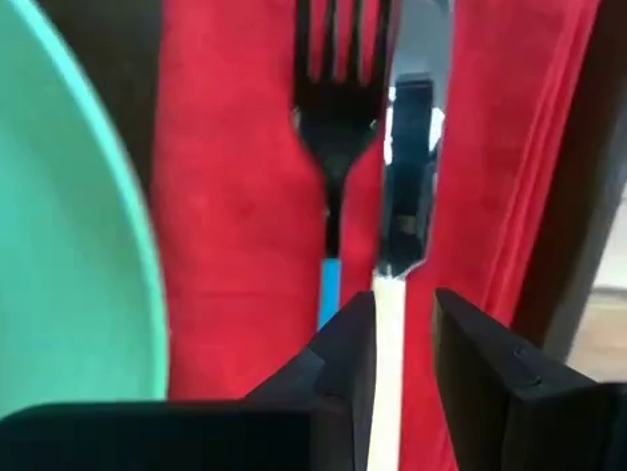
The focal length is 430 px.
Shift needed to aim at the fork at pixel (338, 111), excluding any forward motion?

1.7 cm to the left and 4.4 cm up.

Is the red cloth napkin at pixel (237, 190) left or right of the gripper, and by how much?

4.9 cm to the left.

Before grasping the knife at pixel (424, 39), what lateral and vertical alignment move is needed?

0.8 cm to the right and 6.4 cm up.

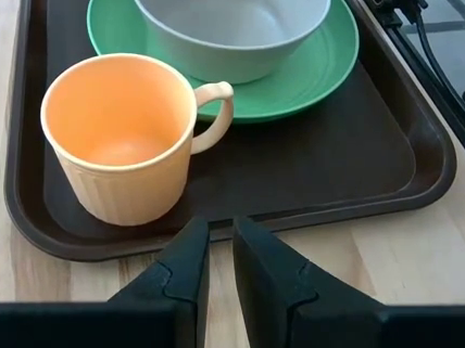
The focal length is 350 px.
Shift needed to aim at the cup at pixel (121, 102), excluding any forward motion?

5.9 cm to the left and 2.0 cm up.

